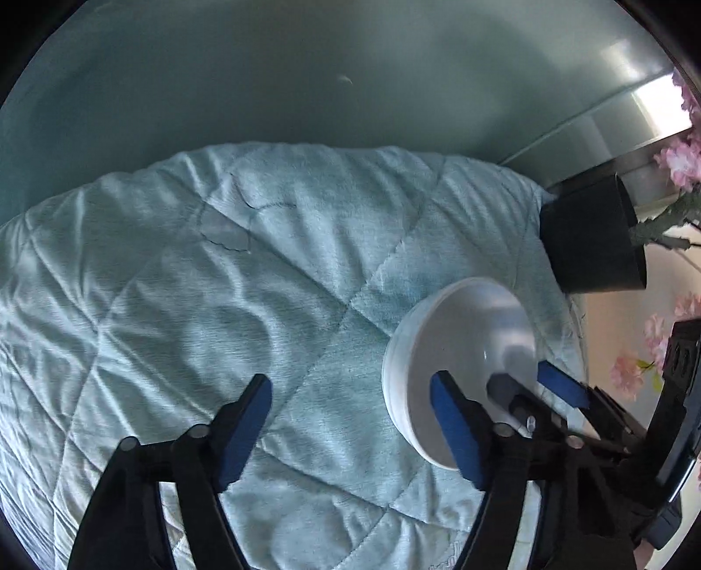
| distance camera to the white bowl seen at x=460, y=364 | 145 mm |
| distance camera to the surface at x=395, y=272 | 134 mm |
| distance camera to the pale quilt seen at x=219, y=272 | 112 mm |
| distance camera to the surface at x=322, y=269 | 124 mm |
